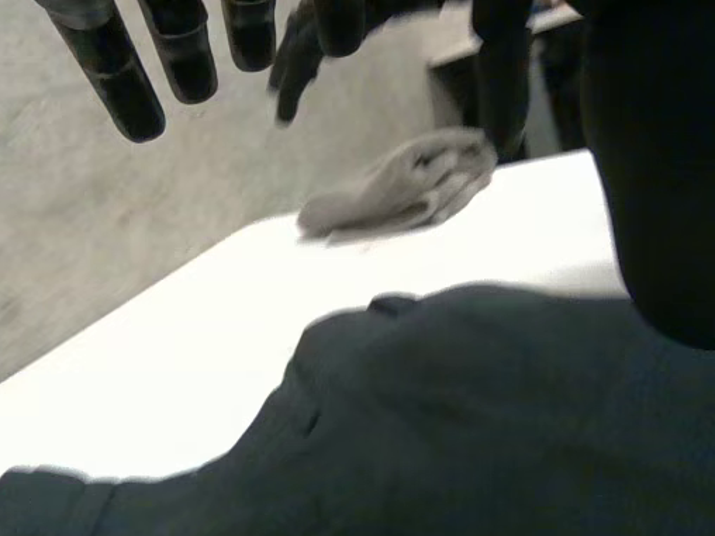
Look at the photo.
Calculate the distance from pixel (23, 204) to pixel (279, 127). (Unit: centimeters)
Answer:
Somewhere around 53.9 cm.
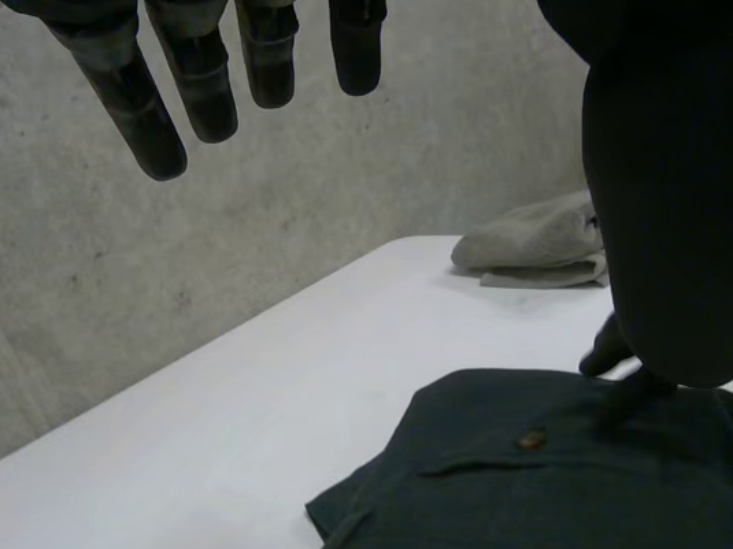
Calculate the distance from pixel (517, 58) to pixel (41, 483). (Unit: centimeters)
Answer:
Somewhere around 126.8 cm.
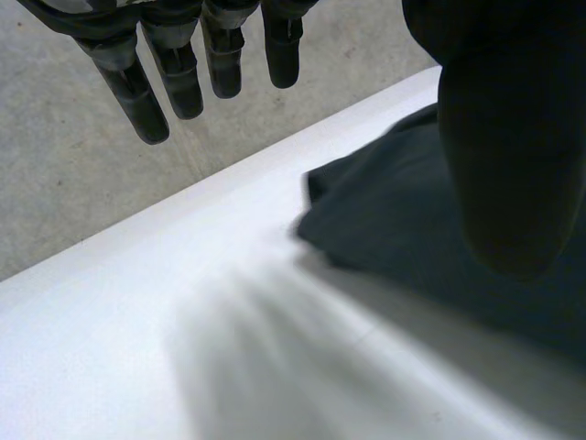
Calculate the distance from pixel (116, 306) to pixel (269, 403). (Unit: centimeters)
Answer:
Somewhere around 21.9 cm.
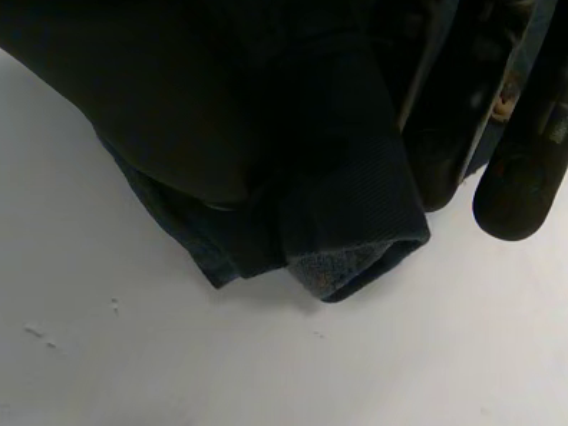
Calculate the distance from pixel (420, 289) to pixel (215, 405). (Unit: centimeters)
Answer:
Somewhere around 7.0 cm.
